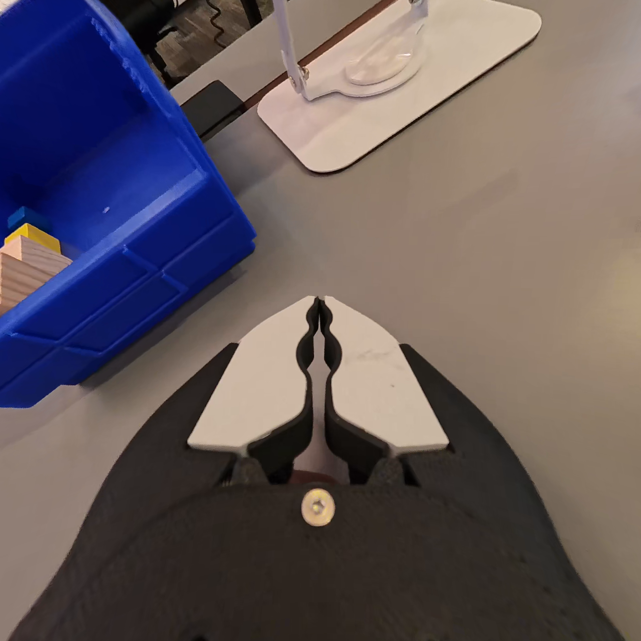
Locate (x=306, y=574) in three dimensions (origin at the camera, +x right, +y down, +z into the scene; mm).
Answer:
(-2, 39, 41)

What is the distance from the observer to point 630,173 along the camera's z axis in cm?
15.6

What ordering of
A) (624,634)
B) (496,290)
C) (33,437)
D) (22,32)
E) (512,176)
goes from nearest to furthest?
1. (624,634)
2. (496,290)
3. (512,176)
4. (33,437)
5. (22,32)

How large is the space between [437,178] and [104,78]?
35.9 cm

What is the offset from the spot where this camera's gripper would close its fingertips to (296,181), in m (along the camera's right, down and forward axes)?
(-0.021, -0.113, 0.095)

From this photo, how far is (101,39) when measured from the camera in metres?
0.264

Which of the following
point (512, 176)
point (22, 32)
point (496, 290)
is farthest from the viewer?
point (22, 32)

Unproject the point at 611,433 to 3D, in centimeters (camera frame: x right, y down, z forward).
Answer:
(12.7, 4.9, 11.7)

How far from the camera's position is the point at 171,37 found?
9.214 feet

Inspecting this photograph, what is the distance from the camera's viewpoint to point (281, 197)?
0.236m

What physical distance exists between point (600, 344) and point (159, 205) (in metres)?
0.236

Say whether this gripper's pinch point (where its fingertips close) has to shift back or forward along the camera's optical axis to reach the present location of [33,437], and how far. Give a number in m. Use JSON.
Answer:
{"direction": "forward", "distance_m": 0.071}

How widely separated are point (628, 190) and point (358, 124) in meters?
0.192

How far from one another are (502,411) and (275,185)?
239 mm

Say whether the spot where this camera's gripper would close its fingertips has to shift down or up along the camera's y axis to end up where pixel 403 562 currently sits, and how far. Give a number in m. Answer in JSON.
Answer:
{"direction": "down", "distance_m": 0.049}

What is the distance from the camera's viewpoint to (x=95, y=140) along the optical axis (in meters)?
0.315

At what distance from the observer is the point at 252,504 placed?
0.161ft

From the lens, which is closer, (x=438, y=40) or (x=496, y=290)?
(x=496, y=290)

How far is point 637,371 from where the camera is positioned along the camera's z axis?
123 mm

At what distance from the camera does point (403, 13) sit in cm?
28.0

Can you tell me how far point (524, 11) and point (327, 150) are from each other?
0.201 meters

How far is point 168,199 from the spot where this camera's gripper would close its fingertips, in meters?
0.100

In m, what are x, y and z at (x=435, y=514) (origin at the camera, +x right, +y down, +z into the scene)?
(0.021, 0.035, 0.048)

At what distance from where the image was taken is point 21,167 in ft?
0.983

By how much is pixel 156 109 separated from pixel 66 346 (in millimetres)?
293

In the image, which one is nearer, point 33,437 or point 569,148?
point 569,148

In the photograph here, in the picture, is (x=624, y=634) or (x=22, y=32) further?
(x=22, y=32)
